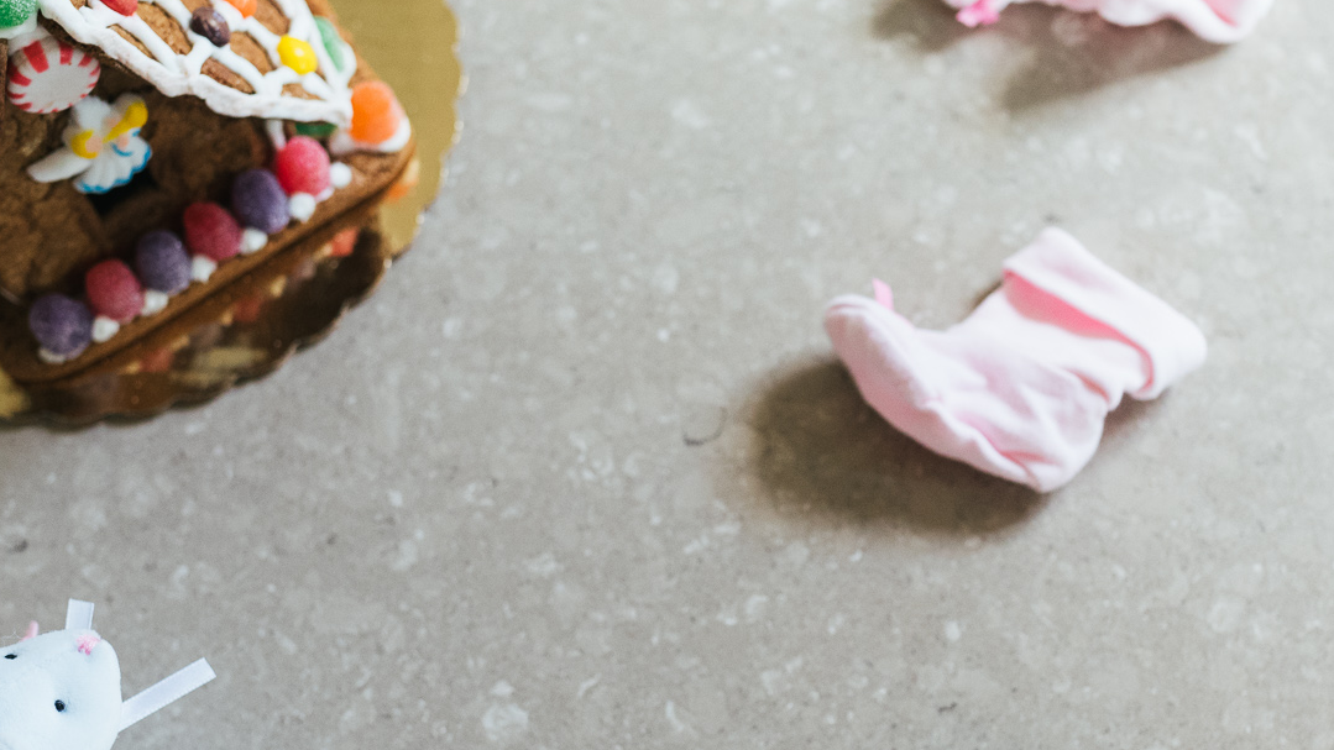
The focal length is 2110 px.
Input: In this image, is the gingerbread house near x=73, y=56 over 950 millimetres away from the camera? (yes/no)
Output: no
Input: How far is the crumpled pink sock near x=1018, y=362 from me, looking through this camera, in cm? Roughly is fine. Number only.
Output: 50
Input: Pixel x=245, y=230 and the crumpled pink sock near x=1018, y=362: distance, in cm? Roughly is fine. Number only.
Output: 19
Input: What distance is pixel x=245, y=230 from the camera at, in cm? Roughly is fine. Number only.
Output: 50
